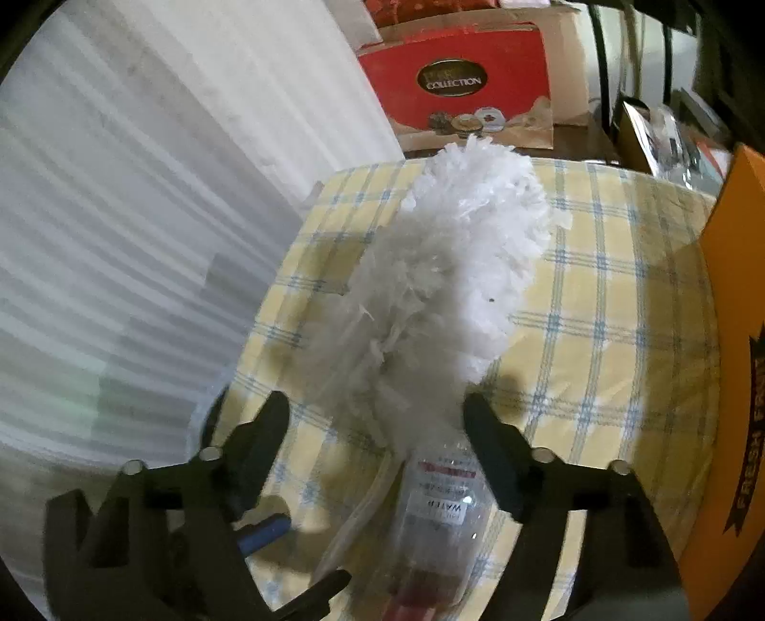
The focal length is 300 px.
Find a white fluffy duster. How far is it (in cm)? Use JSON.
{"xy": [394, 352], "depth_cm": 12.1}
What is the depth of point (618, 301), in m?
0.131
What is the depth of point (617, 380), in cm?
11.7
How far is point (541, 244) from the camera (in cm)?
13.4
